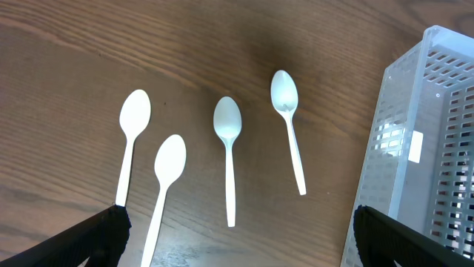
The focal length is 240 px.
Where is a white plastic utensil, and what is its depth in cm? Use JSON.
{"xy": [227, 119], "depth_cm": 32.0}
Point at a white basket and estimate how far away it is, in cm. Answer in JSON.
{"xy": [417, 182], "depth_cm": 33.4}
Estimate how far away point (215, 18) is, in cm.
35.0
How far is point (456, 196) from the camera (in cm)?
29.9
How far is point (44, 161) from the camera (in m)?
0.293
